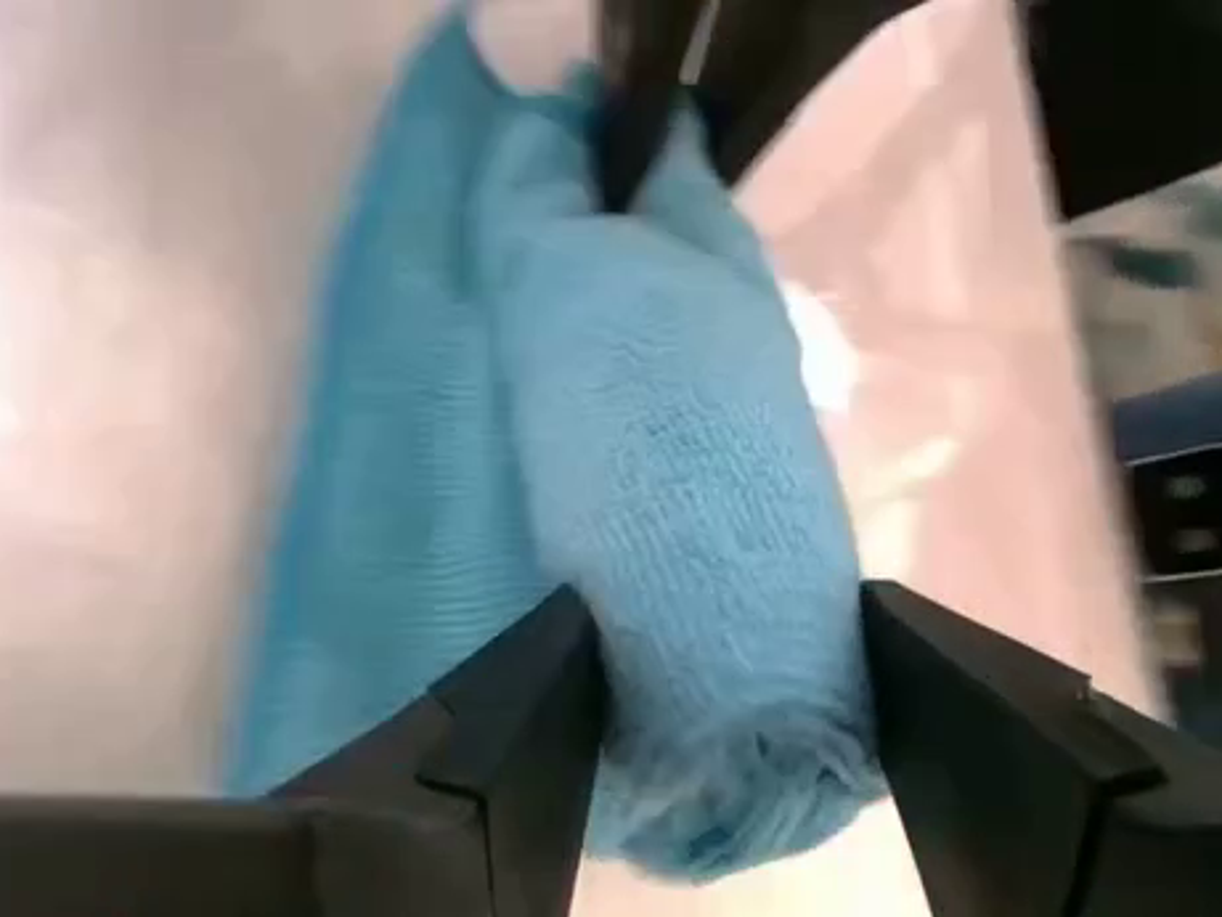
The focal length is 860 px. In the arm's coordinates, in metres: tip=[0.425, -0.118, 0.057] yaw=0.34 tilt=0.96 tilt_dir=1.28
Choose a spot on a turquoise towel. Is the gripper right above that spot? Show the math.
Turquoise towel: pixel (560, 428)
Where the gripper would land: (733, 634)
Error right in the picture ≈ -0.020 m
Error up in the picture ≈ 0.027 m
Picture right, in the arm's axes = (cos(yaw), sin(yaw)) = (cos(0.34), sin(0.34)) = (0.943, 0.333)
Picture up, in the arm's axes = (-sin(yaw), cos(yaw)) = (-0.333, 0.943)
Move = error right * picture right + error up * picture up = -0.020 * (0.943, 0.333) + 0.027 * (-0.333, 0.943) = (-0.028, 0.019) m
Goal = tip + move = (0.425, -0.118) + (-0.028, 0.019) = (0.397, -0.099) m
Length of the move = sqrt((-0.028)^2 + 0.019^2) = 0.034 m
Lined up (within 0.02 m)? 0.034 >= 0.02, so no
